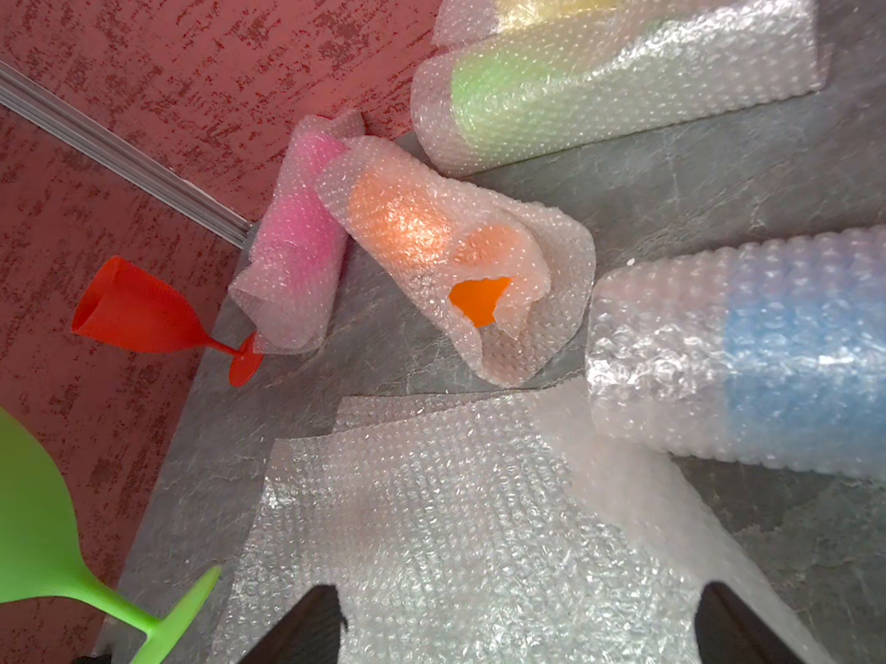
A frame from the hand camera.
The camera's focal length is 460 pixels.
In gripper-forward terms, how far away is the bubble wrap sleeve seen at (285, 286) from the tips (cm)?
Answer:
Along the tool axis, the bubble wrap sleeve seen at (285, 286) sits beyond the tool tip by 37.0 centimeters.
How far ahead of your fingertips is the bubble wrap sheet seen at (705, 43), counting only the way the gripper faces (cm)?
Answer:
Counting only the direction the gripper points, the bubble wrap sheet seen at (705, 43) is ahead of the jaw tips by 25.5 centimeters.
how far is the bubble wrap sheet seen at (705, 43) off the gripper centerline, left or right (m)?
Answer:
The lateral move that lines the hand up with the bubble wrap sheet seen at (705, 43) is 0.112 meters right.
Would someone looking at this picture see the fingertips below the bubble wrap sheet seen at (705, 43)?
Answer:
Yes.
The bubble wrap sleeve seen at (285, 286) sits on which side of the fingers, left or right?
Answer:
The side of the gripper that the bubble wrap sleeve seen at (285, 286) is on is the left.
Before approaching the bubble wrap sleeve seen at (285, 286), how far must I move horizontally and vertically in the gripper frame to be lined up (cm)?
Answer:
To center the bubble wrap sleeve seen at (285, 286) on the tool axis, the gripper moves 22.7 centimeters left and 5.7 centimeters down.
